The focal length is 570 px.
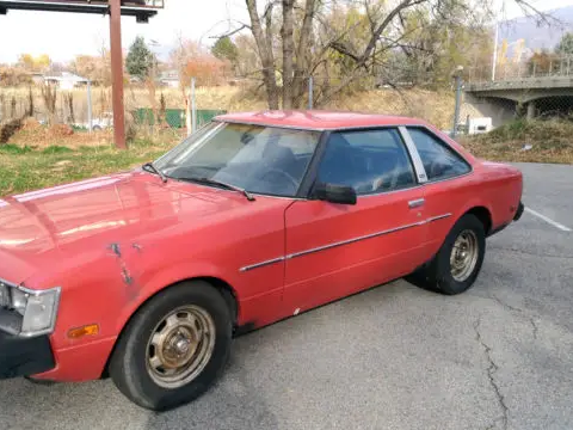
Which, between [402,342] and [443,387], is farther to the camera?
[402,342]

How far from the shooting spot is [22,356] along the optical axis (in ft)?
7.95

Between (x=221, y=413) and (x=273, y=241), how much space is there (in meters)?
0.99

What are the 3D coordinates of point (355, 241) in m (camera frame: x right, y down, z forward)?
(0.46, 0.18, 3.84)

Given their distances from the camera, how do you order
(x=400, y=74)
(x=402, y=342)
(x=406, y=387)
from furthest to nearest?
(x=400, y=74)
(x=402, y=342)
(x=406, y=387)

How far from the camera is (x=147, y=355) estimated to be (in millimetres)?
2830

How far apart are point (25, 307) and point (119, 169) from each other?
29.9ft

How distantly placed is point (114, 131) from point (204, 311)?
1298 centimetres

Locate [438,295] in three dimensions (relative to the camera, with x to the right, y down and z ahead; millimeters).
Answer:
(1303, 691, 4927)

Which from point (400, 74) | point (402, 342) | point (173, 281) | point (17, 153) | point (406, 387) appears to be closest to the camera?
point (173, 281)

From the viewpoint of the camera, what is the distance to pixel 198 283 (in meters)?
2.98

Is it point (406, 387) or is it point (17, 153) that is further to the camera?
point (17, 153)

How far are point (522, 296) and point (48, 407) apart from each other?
12.7 ft

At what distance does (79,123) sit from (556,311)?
16.6 meters

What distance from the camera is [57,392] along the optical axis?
10.3 feet

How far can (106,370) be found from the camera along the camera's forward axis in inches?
111

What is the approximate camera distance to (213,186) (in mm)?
3704

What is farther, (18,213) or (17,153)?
(17,153)

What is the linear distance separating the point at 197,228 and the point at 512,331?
2589 mm

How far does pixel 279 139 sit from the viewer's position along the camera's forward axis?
3976mm

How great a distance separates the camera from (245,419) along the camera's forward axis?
295cm

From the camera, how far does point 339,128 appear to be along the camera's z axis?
400cm

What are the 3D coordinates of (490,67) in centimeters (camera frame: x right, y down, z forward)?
(1701, -1234, 4825)
